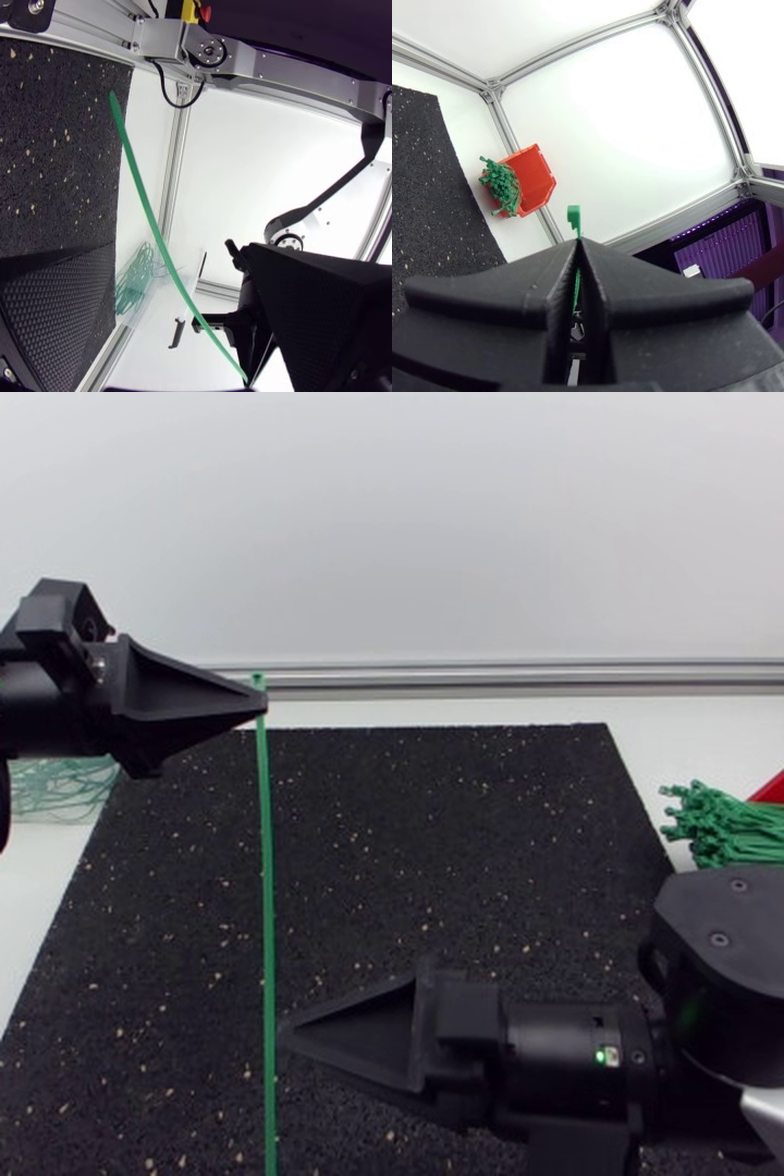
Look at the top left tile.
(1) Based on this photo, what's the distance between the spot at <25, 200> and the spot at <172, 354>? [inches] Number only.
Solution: 25.7
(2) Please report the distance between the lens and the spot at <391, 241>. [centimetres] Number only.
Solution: 64.1
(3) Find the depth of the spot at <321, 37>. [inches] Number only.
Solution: 80.0
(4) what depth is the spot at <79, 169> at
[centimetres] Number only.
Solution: 27.8
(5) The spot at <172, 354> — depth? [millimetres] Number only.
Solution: 636
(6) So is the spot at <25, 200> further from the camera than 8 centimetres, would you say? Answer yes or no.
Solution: Yes.
